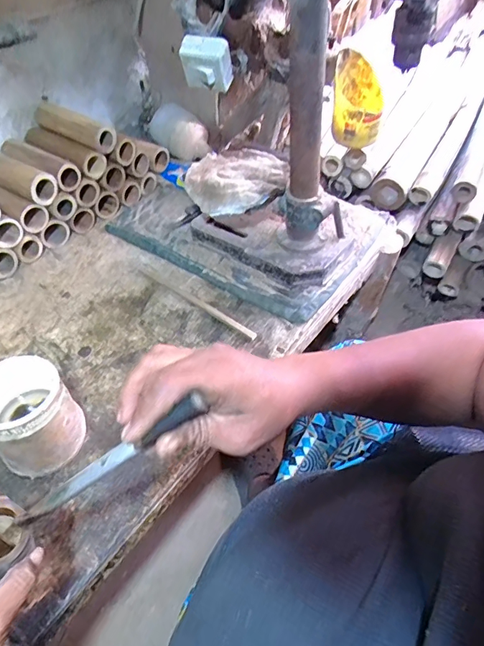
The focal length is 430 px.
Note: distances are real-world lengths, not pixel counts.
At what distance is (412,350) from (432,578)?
0.183 meters

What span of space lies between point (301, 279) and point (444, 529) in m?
0.483

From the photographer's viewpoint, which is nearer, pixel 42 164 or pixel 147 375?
pixel 147 375

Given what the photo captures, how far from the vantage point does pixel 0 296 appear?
2.491 feet

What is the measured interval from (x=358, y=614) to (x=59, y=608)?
340 mm

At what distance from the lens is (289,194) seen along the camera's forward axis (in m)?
0.680

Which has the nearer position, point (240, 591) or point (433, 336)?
point (240, 591)

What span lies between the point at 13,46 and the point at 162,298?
0.554 metres

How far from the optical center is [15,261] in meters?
0.792

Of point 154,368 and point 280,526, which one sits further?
point 280,526

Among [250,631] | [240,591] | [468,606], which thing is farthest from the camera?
[240,591]

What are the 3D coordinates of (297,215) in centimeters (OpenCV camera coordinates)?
(9.0, -17.4, 69.8)

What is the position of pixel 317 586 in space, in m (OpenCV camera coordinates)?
(0.052, 0.181, 0.294)

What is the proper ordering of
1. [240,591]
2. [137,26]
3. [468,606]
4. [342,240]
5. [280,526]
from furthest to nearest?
1. [137,26]
2. [342,240]
3. [280,526]
4. [240,591]
5. [468,606]

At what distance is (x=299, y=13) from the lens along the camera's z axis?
49.7 cm

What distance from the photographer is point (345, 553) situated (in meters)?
0.306

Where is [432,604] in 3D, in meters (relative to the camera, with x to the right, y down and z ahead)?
(0.111, 0.165, 0.249)

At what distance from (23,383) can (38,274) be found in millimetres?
358

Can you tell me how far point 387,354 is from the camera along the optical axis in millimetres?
381

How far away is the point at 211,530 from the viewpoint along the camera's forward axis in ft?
3.372

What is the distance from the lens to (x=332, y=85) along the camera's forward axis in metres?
0.786

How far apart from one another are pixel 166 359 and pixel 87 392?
0.354 meters

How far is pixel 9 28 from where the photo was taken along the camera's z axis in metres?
0.792
